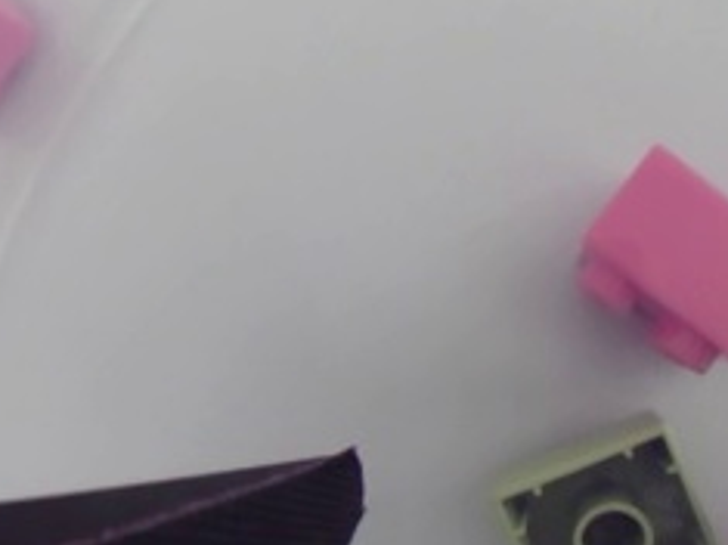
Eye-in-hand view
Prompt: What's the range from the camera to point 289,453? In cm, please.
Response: About 14.1 cm from the camera.

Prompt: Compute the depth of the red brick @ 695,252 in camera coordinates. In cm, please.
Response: Depth: 9.3 cm.

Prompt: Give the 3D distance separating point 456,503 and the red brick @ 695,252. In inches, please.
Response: Estimated: 2.7 in.

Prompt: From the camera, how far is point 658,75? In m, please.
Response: 0.124 m from the camera.

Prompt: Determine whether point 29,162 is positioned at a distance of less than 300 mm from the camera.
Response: yes

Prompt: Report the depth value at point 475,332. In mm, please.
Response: Point 475,332 sits about 132 mm away.

